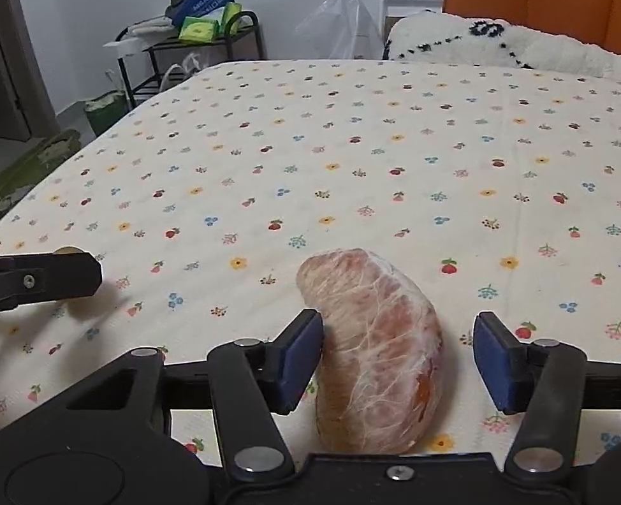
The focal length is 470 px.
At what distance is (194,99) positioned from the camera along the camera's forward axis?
394 millimetres

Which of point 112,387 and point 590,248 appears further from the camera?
point 590,248

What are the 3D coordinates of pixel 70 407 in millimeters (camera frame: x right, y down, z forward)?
(-44, 28, 75)

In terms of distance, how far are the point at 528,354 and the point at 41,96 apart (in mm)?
2847

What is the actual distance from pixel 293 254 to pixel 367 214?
4.3 cm

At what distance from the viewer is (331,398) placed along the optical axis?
0.127 metres

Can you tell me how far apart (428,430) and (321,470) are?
95mm

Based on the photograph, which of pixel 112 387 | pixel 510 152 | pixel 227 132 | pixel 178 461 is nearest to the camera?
pixel 178 461

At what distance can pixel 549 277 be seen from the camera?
0.587 feet

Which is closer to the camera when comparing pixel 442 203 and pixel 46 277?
pixel 46 277

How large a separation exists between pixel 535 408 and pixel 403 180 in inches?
7.57

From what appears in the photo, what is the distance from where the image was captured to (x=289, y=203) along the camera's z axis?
251 millimetres

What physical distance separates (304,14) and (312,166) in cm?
160.3

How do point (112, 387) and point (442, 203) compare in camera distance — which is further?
point (442, 203)

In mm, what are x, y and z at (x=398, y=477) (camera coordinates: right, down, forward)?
(10, 30, 56)

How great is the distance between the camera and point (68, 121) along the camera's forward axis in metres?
2.450

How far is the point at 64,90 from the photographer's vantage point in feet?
7.803

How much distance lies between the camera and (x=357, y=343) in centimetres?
13.4

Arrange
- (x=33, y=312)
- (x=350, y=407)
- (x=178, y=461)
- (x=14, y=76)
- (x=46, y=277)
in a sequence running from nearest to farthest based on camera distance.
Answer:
(x=178, y=461) → (x=350, y=407) → (x=46, y=277) → (x=33, y=312) → (x=14, y=76)

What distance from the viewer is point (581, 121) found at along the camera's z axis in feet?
0.882

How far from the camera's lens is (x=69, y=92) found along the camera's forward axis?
2.419 meters

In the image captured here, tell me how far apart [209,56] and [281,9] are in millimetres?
330

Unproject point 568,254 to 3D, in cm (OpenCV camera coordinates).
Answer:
(11.2, 0.2, 18.6)
